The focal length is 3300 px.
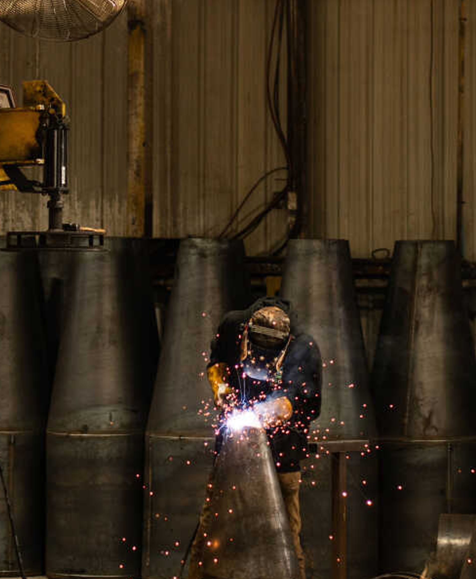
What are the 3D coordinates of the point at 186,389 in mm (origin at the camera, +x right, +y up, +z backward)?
(-316, -609, -20086)

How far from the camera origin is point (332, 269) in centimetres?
2029

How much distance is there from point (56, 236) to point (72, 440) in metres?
6.27

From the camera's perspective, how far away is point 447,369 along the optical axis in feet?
66.8

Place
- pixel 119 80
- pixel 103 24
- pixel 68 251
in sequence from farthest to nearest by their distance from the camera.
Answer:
pixel 119 80 > pixel 68 251 > pixel 103 24

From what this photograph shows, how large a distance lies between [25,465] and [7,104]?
5.36 m

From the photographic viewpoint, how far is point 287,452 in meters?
15.6

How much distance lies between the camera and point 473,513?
66.6ft

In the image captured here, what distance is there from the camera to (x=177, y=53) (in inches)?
960

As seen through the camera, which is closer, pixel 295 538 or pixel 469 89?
pixel 295 538

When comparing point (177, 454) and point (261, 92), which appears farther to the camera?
point (261, 92)

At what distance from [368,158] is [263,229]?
92 cm

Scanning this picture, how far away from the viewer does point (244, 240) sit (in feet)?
78.7

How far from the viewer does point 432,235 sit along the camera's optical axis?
2349 cm

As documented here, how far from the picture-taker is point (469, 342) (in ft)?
68.0

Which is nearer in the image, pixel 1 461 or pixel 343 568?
pixel 343 568

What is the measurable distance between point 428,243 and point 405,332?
684 millimetres

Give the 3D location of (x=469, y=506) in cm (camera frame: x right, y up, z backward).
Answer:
(142, -133, -2024)

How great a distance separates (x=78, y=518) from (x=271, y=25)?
4842mm

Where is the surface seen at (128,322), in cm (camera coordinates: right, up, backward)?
(-69, -21, -2091)

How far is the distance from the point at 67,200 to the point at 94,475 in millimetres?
4423

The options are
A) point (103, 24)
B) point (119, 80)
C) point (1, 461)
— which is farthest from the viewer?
point (119, 80)

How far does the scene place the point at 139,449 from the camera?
2083 cm
